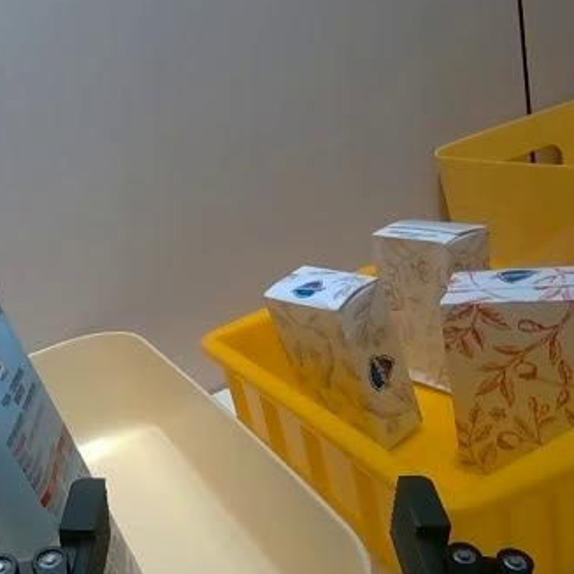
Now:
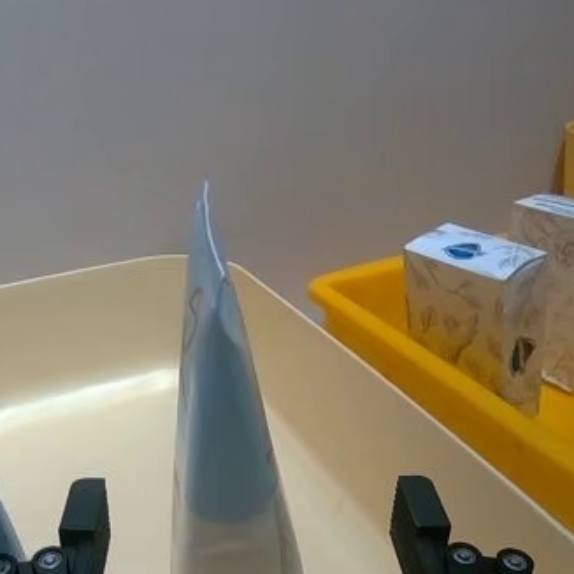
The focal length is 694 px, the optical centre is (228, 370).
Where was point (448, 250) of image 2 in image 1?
[296, 291]
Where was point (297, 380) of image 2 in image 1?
[192, 428]
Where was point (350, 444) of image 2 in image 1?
[230, 479]
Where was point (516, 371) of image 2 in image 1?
[381, 387]
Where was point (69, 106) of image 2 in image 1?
out of view
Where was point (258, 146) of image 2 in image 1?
[145, 227]
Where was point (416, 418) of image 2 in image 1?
[253, 446]
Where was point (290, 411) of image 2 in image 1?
[195, 458]
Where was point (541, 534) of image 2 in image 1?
[332, 529]
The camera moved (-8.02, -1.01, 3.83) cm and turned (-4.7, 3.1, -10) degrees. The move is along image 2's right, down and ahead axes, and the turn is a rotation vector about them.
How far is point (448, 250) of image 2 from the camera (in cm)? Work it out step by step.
In image 1: (296, 291)
Lens distortion: small
Without the rotation = (296, 291) rotated by (4.7, -3.1, 10) degrees = (277, 243)
Shift in x = 277 - 448 = -171 px
Pixels from centre = 277 - 228 = 49 px
Depth = (focal length · move right - pixels from centre · move ahead) / shift = (694 · (-8.02) - 49 · 3.83) / (-171) = (-5565.88 - 187.67) / (-171) = -5753.55 / (-171) = 33.6 cm
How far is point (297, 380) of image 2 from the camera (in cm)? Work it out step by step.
In image 1: (192, 428)
Lens distortion: small
Without the rotation = (192, 428) rotated by (4.7, -3.1, 10) degrees = (150, 361)
Shift in x = 150 - 297 = -147 px
Pixels from centre = 150 - 228 = -78 px
Depth = (focal length · move right - pixels from centre · move ahead) / shift = (694 · (-8.02) - (-78) · 3.83) / (-147) = (-5565.88 - (-298.74)) / (-147) = -5267.14 / (-147) = 35.8 cm
